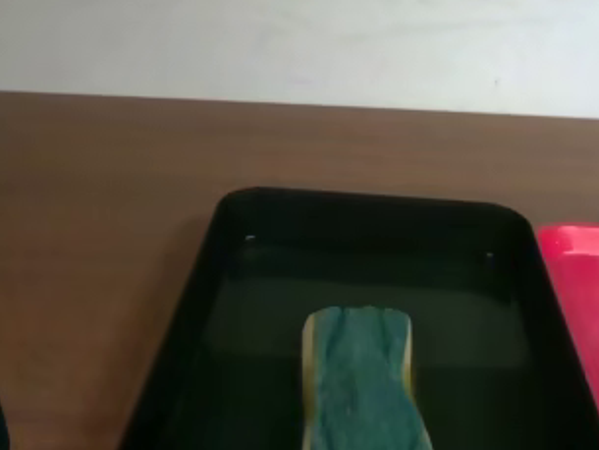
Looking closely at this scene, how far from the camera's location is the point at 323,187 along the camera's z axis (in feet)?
1.612

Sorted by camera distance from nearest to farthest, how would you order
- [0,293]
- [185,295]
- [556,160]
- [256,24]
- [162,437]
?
1. [162,437]
2. [185,295]
3. [0,293]
4. [556,160]
5. [256,24]

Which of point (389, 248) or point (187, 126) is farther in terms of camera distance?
point (187, 126)

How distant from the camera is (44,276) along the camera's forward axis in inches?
15.64

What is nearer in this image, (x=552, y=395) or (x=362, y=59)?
(x=552, y=395)

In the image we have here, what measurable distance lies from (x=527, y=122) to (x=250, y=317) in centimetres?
37.6

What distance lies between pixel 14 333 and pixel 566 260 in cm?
33.5

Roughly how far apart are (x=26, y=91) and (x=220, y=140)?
0.772 feet

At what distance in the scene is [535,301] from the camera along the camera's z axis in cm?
34.4

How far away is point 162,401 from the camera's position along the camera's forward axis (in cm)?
28.2

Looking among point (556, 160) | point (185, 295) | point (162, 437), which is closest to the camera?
point (162, 437)

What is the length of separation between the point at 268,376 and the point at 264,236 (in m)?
0.113

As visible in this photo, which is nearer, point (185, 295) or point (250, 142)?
point (185, 295)

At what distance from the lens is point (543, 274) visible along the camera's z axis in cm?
34.3

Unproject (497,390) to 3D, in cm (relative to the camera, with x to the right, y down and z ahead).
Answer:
(9.8, 8.1, 31.7)

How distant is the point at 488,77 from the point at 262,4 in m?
0.226

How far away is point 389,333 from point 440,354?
1.59 inches

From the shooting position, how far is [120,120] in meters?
0.586

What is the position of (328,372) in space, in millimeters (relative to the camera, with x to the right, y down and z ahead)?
(14, 67, 297)

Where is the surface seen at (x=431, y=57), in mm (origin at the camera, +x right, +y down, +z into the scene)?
(126, -160, 596)

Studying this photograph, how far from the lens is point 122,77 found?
25.04 inches

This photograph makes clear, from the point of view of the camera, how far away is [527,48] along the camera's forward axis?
1.914 feet

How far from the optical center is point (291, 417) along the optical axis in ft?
0.994
